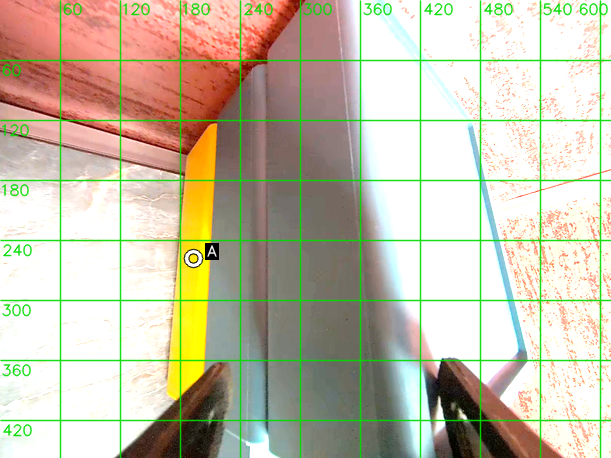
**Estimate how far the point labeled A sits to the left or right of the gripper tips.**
To line the gripper up with the point labeled A, it needs to move 11.0 centimetres left.

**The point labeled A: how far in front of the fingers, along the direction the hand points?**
Along where the gripper points, the separation between its tips and the point labeled A is 10.7 centimetres.

